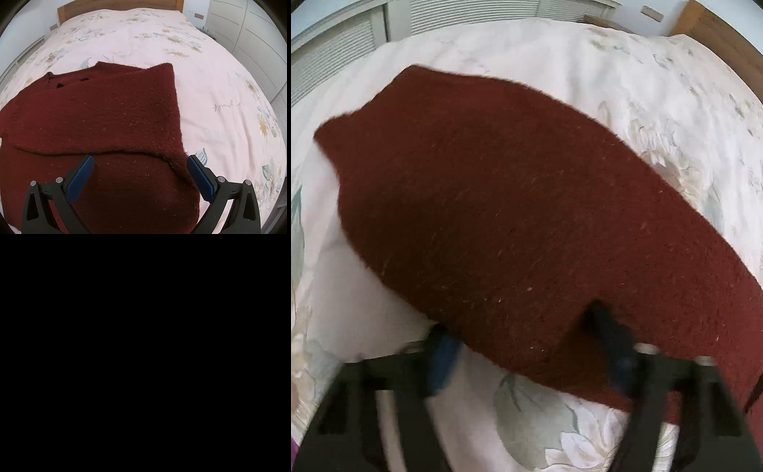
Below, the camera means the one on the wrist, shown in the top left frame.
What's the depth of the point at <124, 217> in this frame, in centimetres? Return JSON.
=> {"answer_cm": 9.6}
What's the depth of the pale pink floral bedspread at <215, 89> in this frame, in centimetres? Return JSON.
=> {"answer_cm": 21.2}
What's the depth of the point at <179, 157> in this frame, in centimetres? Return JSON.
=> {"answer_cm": 12.9}
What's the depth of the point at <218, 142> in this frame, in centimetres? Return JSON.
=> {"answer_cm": 15.4}
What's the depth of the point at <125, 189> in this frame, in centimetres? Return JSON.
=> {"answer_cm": 11.5}
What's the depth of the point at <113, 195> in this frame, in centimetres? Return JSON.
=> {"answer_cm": 11.0}
